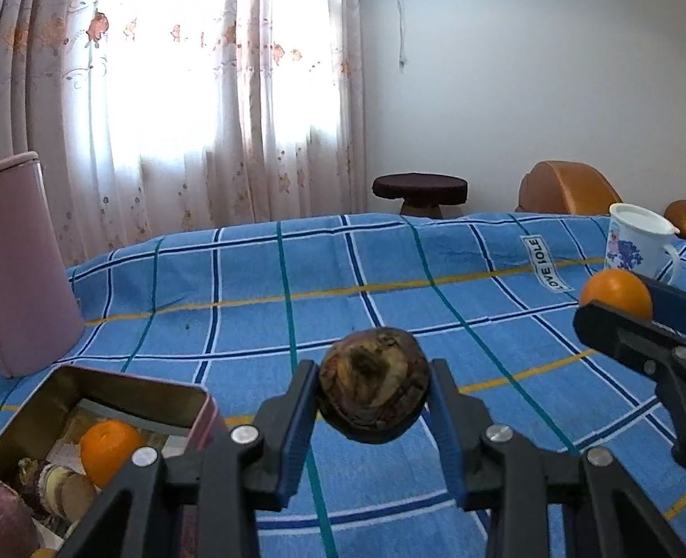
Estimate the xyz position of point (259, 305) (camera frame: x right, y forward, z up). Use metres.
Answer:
(-0.086, 0.345, -0.027)

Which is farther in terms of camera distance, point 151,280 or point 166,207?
point 166,207

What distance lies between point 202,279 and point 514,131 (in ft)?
7.84

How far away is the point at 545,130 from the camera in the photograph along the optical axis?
1935 millimetres

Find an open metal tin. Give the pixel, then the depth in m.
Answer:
(129, 390), 0.190 m

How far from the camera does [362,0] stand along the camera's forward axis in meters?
2.02

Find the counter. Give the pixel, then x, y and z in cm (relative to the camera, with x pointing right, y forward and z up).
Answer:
(325, 280), at (-1.9, 36.8, -0.2)

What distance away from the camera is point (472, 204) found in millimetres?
2356

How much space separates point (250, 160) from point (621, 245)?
1420mm

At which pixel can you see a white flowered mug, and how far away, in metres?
(637, 244), 0.297 metres

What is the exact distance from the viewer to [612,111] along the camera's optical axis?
166.3 centimetres

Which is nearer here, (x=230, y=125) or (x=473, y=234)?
(x=473, y=234)

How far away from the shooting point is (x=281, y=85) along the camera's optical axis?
1.51 m

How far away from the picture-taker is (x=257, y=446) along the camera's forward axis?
0.07 m

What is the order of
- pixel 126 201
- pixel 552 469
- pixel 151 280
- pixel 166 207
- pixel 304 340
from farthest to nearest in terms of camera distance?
pixel 166 207 > pixel 126 201 > pixel 151 280 > pixel 304 340 > pixel 552 469

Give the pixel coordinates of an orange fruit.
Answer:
[614, 291]

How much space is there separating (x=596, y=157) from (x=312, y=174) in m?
2.00

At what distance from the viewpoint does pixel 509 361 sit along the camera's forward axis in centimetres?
24.6

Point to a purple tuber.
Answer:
(3, 520)

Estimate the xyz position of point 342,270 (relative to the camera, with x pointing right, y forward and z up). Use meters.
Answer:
(-0.001, 0.372, 0.009)

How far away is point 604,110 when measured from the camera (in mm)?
1686

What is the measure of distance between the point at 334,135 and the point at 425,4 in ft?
4.26
